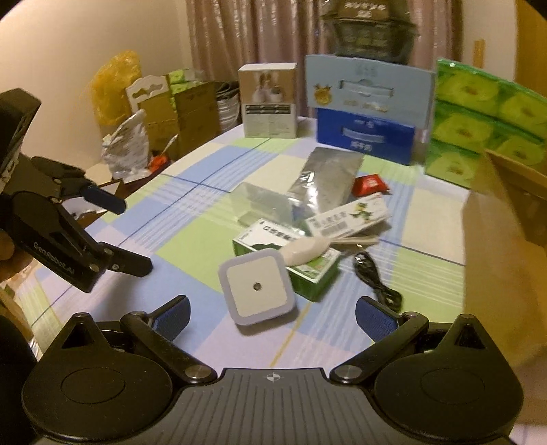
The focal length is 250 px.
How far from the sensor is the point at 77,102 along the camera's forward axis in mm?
1080

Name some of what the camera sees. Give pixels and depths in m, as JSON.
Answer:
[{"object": "white square night light", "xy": [256, 286], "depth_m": 0.239}, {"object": "green medicine box", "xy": [311, 280], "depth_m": 0.253}, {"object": "white spoon", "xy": [308, 248], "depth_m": 0.272}]

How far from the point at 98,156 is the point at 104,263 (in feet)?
5.677

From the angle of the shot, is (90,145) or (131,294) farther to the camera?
(90,145)

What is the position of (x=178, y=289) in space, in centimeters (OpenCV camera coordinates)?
(-11.1, 6.3, 28.7)

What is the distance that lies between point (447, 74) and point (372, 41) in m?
0.162

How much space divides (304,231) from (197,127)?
119.8 cm

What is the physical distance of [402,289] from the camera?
0.270 metres

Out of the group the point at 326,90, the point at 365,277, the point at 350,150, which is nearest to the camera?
the point at 365,277

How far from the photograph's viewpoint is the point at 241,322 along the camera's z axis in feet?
0.753

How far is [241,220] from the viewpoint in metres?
0.381

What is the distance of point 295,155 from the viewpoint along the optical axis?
1.757ft

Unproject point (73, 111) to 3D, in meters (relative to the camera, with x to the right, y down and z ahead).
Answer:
(-1.236, -0.779, 1.088)

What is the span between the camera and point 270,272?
0.244 m

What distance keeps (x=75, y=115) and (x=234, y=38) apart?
1169 mm

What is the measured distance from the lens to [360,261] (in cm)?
28.9

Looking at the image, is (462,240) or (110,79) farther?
(110,79)

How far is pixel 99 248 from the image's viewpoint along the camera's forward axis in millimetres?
148
